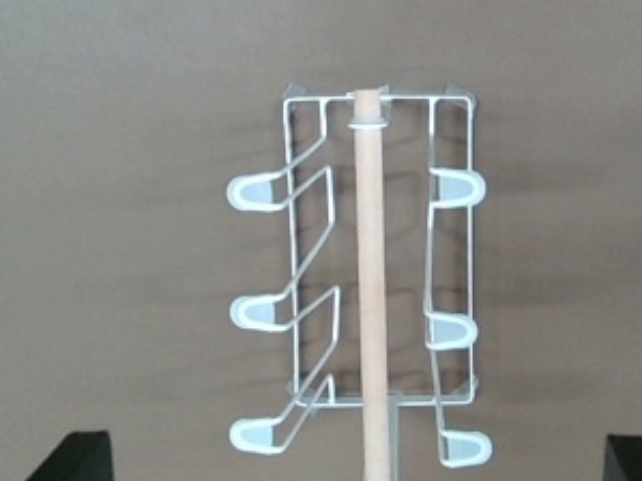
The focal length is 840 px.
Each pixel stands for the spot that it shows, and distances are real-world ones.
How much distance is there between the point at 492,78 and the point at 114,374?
357mm

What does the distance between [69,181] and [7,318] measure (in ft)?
0.382

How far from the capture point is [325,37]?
58.0 cm

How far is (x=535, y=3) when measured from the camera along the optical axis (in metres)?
0.558

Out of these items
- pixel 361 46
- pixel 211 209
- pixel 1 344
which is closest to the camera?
pixel 361 46

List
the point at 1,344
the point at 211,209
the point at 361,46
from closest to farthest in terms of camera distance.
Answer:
the point at 361,46, the point at 211,209, the point at 1,344

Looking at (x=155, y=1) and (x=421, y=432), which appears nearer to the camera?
(x=155, y=1)

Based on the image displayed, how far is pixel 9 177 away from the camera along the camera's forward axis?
24.70 inches

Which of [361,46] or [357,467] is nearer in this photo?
[361,46]

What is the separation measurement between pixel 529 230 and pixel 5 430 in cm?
42.5

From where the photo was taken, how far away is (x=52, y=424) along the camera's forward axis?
0.669 meters

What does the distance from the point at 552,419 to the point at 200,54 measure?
1.230ft

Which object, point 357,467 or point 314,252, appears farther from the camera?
point 357,467

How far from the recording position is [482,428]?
63.5cm

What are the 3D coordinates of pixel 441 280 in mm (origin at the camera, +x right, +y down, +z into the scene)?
(89, 29, 610)

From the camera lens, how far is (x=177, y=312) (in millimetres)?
639

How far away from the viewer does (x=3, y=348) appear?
659 mm

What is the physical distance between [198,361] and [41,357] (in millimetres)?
118

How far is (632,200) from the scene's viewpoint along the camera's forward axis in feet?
1.913

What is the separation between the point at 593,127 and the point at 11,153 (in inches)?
16.52

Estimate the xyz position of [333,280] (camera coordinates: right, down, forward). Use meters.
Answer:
(0.011, 0.028, 0.619)

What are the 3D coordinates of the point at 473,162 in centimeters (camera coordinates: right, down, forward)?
(11.0, -5.6, 58.9)

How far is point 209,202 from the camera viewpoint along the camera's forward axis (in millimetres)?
617
